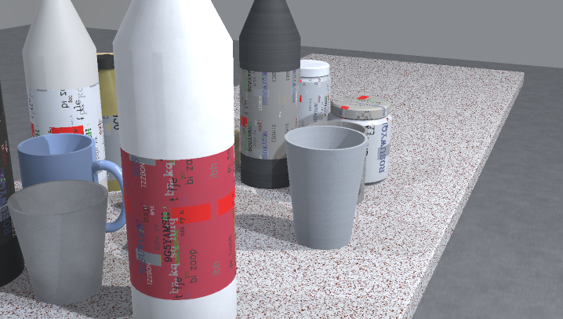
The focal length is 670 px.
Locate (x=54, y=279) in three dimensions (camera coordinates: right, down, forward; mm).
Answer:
(-194, 102, 576)

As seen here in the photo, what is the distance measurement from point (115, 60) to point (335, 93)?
2.954 ft

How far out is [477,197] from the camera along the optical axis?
2442 millimetres

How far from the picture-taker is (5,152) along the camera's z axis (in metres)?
0.603

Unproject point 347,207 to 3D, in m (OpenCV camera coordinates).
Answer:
(0.067, 0.048, 0.680)

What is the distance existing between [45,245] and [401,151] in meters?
0.587

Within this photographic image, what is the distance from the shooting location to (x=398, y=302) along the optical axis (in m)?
0.596

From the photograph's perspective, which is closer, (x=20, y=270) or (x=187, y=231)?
(x=187, y=231)

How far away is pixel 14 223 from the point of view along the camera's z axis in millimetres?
567

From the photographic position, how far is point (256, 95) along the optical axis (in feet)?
2.675

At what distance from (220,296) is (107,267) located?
16.7 centimetres

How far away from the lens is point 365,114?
0.833m

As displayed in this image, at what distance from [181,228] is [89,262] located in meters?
0.130

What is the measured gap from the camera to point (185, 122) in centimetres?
47.6

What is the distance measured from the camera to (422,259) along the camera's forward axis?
2.210 ft

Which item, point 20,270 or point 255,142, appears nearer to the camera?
point 20,270

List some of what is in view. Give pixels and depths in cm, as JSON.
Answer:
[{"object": "cup", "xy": [62, 238], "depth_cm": 55.9}]

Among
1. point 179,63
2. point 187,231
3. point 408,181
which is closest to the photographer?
point 179,63
